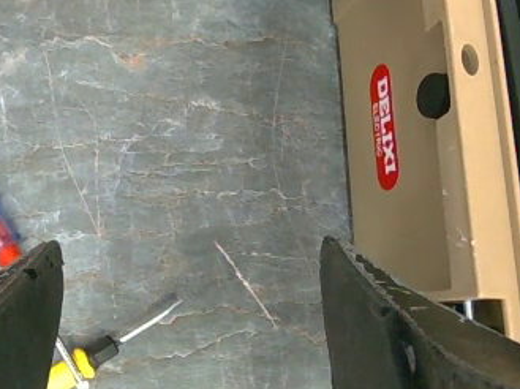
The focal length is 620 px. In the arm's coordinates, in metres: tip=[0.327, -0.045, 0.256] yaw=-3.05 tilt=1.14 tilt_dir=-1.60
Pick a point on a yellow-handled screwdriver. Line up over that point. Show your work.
Yellow-handled screwdriver: at (89, 358)
Where the gripper would land: (97, 313)
Error right in the picture: about -0.004 m
Error up in the picture: about -0.026 m
Picture right, in the arm's axes = (cos(yaw), sin(yaw)) = (cos(-3.05), sin(-3.05)) = (-0.996, -0.091)
Picture up, in the arm's axes = (-sin(yaw), cos(yaw)) = (0.091, -0.996)
Move = error right * picture right + error up * picture up = -0.004 * (-0.996, -0.091) + (-0.026) * (0.091, -0.996) = (0.002, 0.026) m
New position = tip + move = (0.327, -0.045) + (0.002, 0.026) = (0.329, -0.019) m
Distance to move = sqrt(0.002^2 + 0.026^2) = 0.026 m
Already lined up (within 0.02 m)? 0.026 >= 0.02, so no
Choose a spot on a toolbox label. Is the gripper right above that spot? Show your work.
Toolbox label: at (381, 89)
Where the gripper would land: (97, 313)
Error right in the picture: about 0.161 m
Error up in the picture: about 0.132 m
Picture right, in the arm's axes = (cos(yaw), sin(yaw)) = (cos(-3.05), sin(-3.05)) = (-0.996, -0.091)
Picture up, in the arm's axes = (-sin(yaw), cos(yaw)) = (0.091, -0.996)
Move = error right * picture right + error up * picture up = 0.161 * (-0.996, -0.091) + 0.132 * (0.091, -0.996) = (-0.148, -0.146) m
New position = tip + move = (0.327, -0.045) + (-0.148, -0.146) = (0.179, -0.191) m
Distance to move = sqrt((-0.148)^2 + (-0.146)^2) = 0.208 m
Lined up (within 0.02 m)? 0.208 >= 0.02, so no
